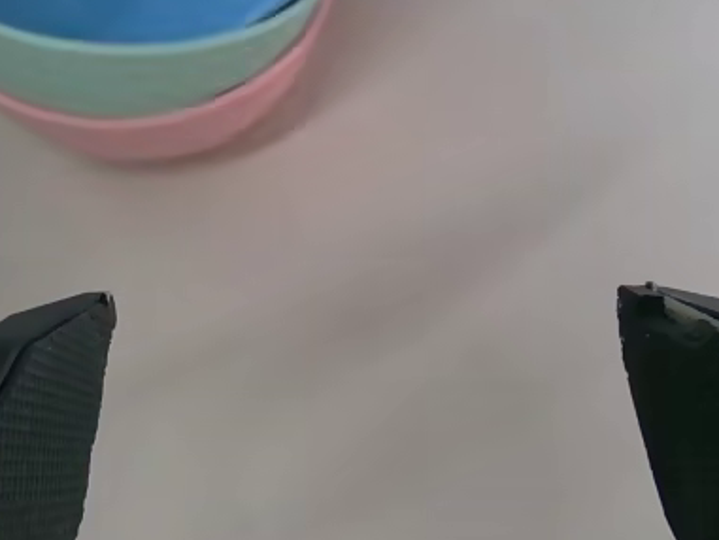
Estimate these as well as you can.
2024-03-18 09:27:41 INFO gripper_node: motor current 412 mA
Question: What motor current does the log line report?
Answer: The log line reports a motor current of 412 mA.

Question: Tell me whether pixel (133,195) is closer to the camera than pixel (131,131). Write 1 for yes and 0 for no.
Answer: 0

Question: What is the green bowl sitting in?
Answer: The pink bowl

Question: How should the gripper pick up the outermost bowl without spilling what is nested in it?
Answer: Grip its rim and keep it level

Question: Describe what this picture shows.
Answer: A stack of colourful bowls sits at the top left of a pale surface, with two dark gripper fingers at the lower left and right edges.

